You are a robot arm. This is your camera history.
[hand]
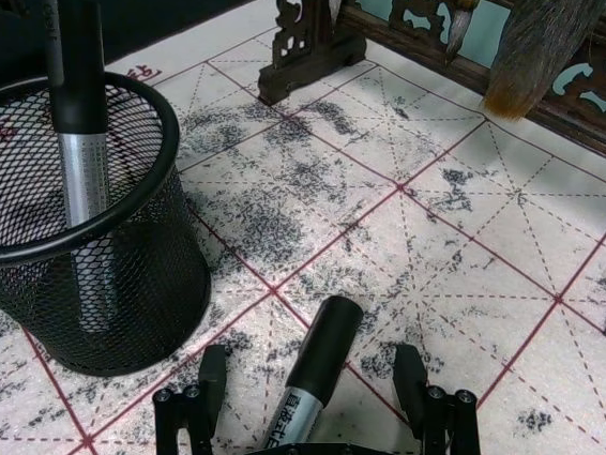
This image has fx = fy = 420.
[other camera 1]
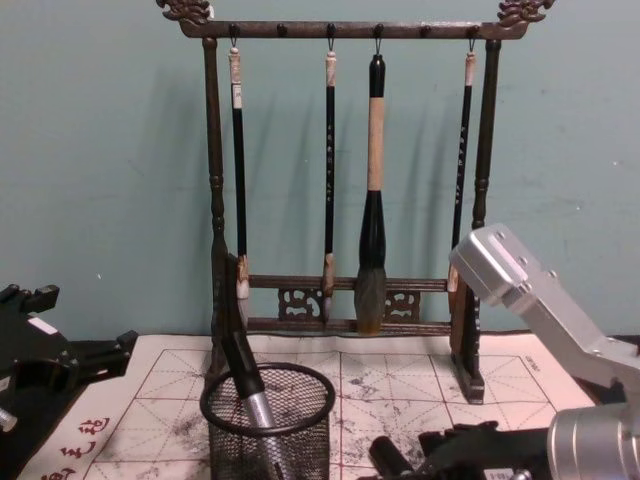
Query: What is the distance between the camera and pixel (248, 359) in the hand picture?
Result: 18.9 centimetres from the camera.
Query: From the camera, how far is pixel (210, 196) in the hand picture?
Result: I'd say 24.7 centimetres.
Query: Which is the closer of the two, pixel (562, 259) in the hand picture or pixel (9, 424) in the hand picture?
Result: Pixel (9, 424) in the hand picture.
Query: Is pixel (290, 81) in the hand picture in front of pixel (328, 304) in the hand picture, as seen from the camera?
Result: No
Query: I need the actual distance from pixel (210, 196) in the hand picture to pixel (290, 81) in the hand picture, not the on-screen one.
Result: Straight line: 11.4 centimetres.
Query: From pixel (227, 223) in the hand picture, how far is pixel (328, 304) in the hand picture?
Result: Best guess: 7.8 centimetres.
